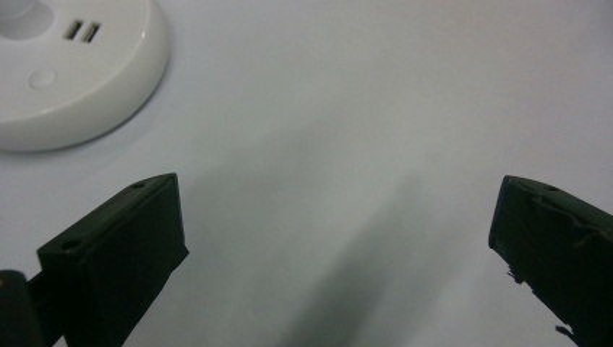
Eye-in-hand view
The surface at (573, 61) is at a depth of 7.7 inches.
Measured from the camera, the surface at (337, 208) is 6.0 inches away.
In the depth comparison of the surface at (444, 217) and the surface at (357, 94), the closer one is the surface at (444, 217).
The direct distance between the surface at (415, 32) and the surface at (469, 122) works out to 2.8 inches.
From the lens, the surface at (469, 122) is about 6.9 inches away.
Of the surface at (508, 313) and the surface at (415, 32), the one nearer the lens is the surface at (508, 313).
